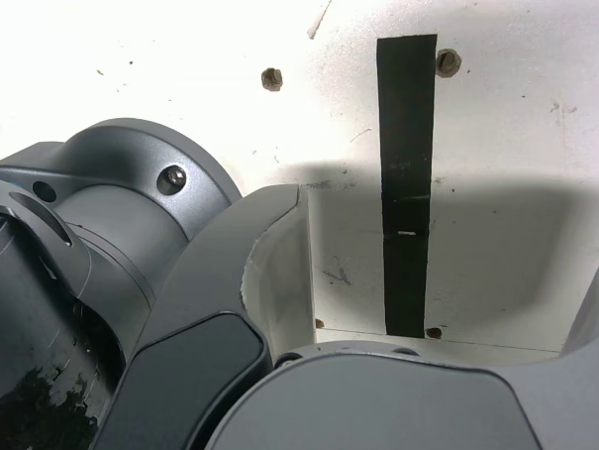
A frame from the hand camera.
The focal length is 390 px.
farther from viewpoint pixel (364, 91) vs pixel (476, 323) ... pixel (476, 323)
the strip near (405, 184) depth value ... 16.1 centimetres
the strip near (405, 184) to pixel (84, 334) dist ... 13.2 centimetres
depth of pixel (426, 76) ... 13.6 centimetres
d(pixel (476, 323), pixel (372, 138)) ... 11.1 centimetres
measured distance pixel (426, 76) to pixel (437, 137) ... 2.3 centimetres
